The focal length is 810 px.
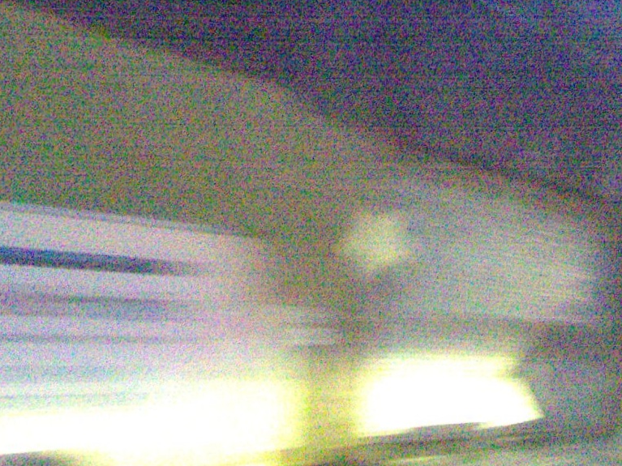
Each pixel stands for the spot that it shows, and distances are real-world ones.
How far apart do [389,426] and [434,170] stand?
363cm

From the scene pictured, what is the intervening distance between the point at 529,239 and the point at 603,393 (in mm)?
3375

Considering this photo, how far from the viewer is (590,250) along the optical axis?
45.9 feet

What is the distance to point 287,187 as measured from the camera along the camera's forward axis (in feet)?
31.1

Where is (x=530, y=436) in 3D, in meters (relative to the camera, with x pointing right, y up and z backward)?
(3.34, -2.96, -11.73)

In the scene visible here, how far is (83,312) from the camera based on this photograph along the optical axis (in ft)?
19.2

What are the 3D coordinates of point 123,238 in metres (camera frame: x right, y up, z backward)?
(-1.33, -0.05, -6.08)

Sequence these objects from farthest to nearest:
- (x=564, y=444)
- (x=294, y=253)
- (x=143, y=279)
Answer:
(x=564, y=444) → (x=294, y=253) → (x=143, y=279)

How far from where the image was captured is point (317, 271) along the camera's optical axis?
31.6ft

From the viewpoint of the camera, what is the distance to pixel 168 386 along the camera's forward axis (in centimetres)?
612

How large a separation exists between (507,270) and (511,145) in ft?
6.31

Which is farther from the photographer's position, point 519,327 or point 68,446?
point 519,327

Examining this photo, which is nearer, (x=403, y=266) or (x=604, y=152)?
(x=403, y=266)

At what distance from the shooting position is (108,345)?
5935 millimetres

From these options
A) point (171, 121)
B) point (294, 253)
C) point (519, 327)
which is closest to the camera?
point (171, 121)

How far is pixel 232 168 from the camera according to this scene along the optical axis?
9.06 metres

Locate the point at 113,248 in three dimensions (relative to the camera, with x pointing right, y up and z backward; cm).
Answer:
(-139, -12, -603)

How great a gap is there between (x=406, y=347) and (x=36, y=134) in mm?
5513

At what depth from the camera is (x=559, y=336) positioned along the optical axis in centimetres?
1324

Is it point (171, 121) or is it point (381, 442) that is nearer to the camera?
point (171, 121)

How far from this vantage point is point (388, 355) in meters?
10.9

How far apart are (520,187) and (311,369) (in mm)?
5383

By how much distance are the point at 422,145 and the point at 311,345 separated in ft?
11.5
